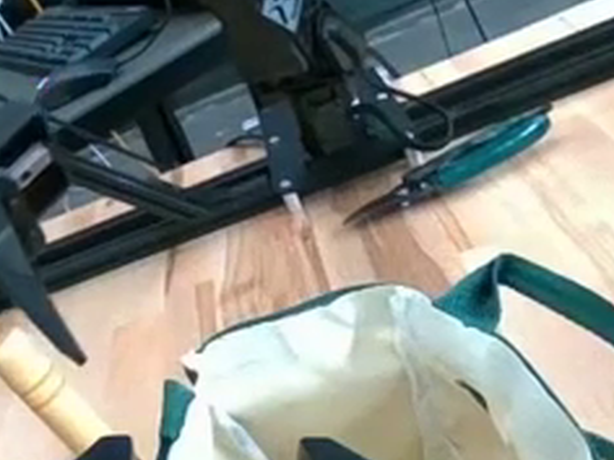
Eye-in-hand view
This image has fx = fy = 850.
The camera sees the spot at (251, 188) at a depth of 31 in.
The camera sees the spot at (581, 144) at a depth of 27 in.
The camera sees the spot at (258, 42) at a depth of 27 in.
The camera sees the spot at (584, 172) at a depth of 25 in.
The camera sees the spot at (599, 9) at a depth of 34 in.
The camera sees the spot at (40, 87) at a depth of 44 in.
